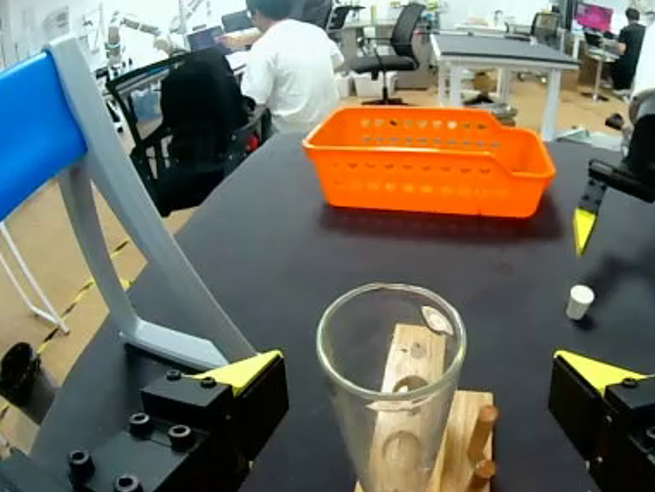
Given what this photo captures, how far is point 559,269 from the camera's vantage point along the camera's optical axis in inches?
12.42

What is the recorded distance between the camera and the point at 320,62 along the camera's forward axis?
4.477 feet

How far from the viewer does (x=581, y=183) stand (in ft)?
1.420

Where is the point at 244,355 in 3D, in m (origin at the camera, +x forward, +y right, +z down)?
(0.272, -0.067, 0.084)

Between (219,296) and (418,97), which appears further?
(418,97)

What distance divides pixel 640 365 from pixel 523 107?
10.984ft

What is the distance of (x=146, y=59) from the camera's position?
313.0 cm

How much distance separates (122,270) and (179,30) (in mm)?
2100

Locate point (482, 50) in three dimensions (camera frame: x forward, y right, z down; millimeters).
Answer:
(1441, 694, -936)

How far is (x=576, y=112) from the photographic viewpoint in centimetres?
268.7

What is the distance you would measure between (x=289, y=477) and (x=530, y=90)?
4.297 m

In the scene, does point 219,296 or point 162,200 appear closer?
point 219,296

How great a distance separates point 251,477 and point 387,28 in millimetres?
4113

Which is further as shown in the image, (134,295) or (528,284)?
(134,295)

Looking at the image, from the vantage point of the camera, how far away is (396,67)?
8.376 feet

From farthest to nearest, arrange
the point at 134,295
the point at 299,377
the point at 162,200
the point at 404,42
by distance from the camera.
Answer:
1. the point at 404,42
2. the point at 162,200
3. the point at 134,295
4. the point at 299,377

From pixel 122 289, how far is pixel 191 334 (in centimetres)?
7.9

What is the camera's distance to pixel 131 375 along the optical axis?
11.76 inches

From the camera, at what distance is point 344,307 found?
10.8cm

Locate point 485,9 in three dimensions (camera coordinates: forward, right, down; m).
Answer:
(3.777, 1.936, -3.177)

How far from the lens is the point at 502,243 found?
36.2 centimetres

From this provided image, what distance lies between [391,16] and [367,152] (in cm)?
448.6

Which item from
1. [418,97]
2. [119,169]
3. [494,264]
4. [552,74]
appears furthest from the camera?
[418,97]
